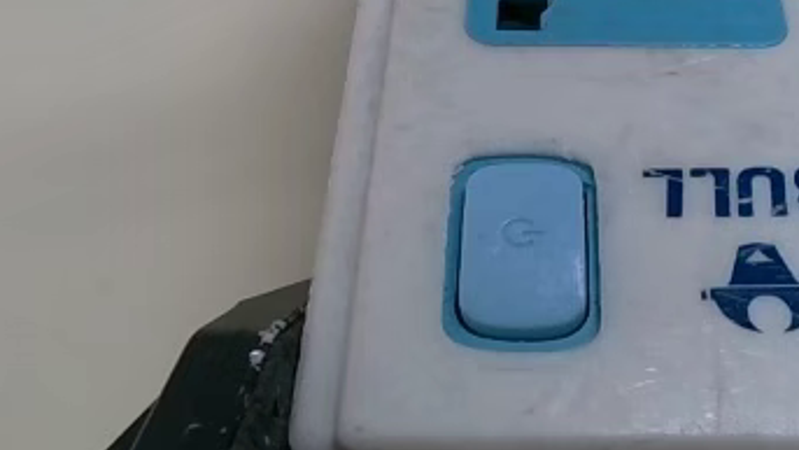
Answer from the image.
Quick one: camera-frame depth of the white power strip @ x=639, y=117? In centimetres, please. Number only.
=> 8.6
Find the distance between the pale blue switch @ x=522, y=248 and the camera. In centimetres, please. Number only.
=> 7.8
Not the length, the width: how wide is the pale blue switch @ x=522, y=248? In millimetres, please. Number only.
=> 11
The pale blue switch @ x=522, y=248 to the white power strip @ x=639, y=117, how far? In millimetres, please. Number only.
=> 18
